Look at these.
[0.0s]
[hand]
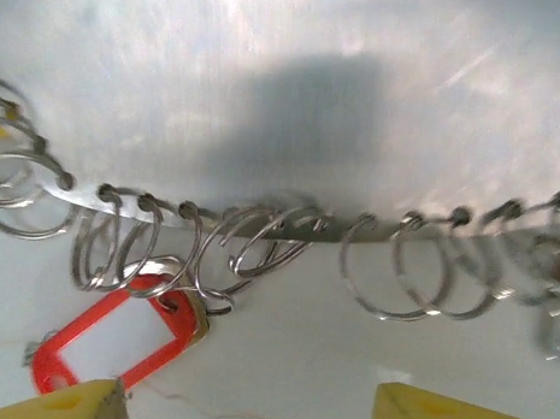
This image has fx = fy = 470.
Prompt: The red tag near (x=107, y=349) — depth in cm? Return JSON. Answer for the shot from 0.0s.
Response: {"answer_cm": 11.6}

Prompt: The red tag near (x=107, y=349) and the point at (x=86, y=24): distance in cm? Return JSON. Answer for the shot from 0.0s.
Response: {"answer_cm": 7.7}

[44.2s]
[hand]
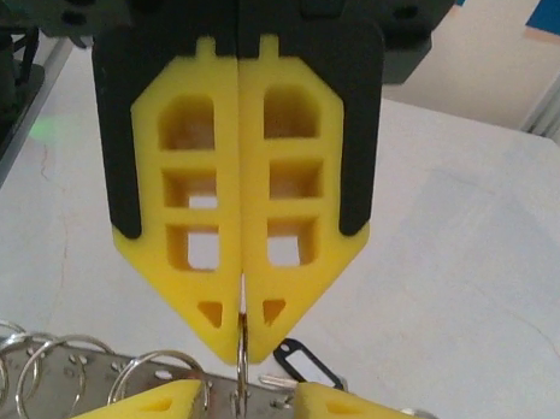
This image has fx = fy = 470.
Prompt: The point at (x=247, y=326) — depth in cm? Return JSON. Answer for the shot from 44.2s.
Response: {"answer_cm": 9.9}

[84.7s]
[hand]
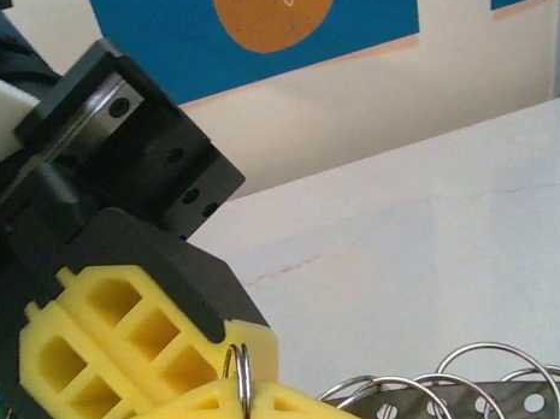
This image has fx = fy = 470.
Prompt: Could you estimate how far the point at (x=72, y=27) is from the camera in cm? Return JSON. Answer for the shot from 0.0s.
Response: {"answer_cm": 10.1}

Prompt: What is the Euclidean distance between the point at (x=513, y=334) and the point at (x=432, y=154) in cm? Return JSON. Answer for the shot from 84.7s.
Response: {"answer_cm": 33.2}

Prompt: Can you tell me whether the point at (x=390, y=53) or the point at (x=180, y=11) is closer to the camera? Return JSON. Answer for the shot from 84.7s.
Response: {"answer": "point at (x=180, y=11)"}

